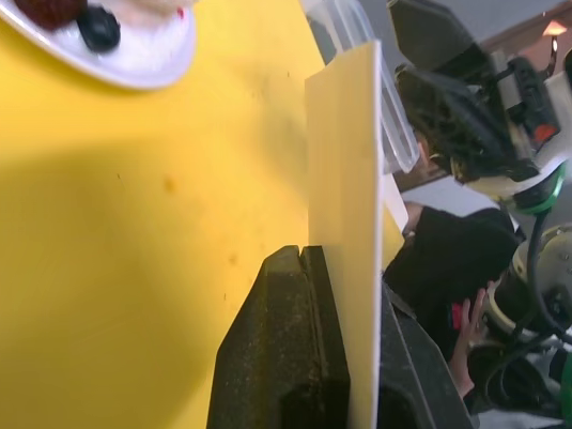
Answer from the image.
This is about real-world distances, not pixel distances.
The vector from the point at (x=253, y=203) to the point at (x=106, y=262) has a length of 10 cm.
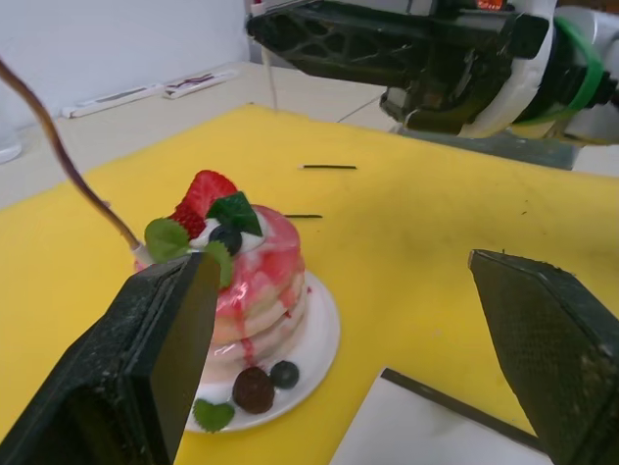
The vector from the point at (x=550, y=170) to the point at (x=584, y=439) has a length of 38 cm.
